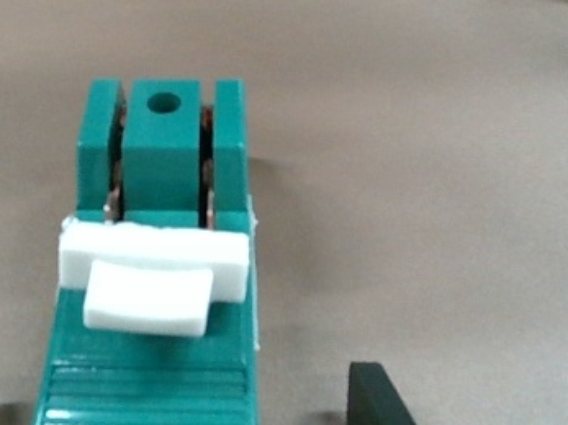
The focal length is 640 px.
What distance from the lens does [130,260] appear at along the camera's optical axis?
0.441ft

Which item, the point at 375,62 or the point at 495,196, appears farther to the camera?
the point at 375,62

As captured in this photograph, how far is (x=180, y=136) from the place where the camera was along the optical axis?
0.146m

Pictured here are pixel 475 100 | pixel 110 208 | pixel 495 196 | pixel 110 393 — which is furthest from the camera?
pixel 475 100

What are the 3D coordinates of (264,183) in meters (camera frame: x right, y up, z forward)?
(-0.007, 0.009, 0.203)

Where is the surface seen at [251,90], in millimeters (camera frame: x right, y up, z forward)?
(-13, 46, 235)

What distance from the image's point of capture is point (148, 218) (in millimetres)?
148

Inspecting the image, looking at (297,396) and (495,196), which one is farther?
(495,196)

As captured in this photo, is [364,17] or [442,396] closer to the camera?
[442,396]

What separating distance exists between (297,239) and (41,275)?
0.074 meters

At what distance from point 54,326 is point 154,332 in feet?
0.070

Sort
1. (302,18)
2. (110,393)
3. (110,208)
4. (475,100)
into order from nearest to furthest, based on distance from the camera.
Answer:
(110,393) → (110,208) → (475,100) → (302,18)

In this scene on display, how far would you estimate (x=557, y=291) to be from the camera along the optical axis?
7.29 inches

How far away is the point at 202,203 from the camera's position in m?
0.153

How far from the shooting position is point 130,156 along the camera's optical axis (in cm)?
14.3

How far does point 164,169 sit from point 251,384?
0.171 ft

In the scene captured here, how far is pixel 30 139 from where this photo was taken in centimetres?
20.8

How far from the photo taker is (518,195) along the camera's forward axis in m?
0.209

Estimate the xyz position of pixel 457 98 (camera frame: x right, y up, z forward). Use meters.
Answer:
(0.063, 0.042, 0.241)

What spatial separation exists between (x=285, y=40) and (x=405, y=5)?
0.203ft

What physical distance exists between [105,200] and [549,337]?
0.387 ft

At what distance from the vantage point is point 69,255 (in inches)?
5.31
